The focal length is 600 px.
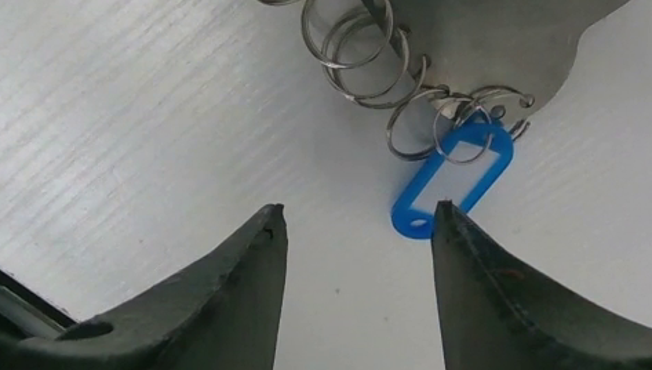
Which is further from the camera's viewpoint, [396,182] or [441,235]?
[396,182]

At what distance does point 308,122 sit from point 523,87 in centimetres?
6.1

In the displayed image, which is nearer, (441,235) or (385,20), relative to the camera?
(441,235)

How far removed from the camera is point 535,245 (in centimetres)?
19.4

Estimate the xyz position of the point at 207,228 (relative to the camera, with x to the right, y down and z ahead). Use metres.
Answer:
(-0.037, 0.013, 0.191)

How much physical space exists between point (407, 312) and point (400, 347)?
0.017 meters

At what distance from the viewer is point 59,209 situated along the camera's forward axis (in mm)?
187

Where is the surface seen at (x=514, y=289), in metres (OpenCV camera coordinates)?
(0.028, 0.015, 0.088)

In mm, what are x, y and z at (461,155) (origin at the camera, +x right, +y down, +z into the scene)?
(39, -9, 169)

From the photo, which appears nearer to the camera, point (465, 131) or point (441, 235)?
point (441, 235)

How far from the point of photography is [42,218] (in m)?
0.189

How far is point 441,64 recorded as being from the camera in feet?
0.516

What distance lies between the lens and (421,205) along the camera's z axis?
181 millimetres

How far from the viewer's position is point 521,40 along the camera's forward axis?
15.5 cm

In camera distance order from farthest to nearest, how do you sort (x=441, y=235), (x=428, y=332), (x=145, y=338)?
(x=428, y=332), (x=441, y=235), (x=145, y=338)

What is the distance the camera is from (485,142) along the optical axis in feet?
0.536

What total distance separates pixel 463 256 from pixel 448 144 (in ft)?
0.214

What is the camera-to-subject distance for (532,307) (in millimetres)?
82

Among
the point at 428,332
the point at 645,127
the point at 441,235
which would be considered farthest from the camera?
the point at 428,332

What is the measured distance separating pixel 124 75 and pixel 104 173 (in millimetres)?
33

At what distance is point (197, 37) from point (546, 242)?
126 mm

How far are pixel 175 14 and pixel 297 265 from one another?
8.8cm

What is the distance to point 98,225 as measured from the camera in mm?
191
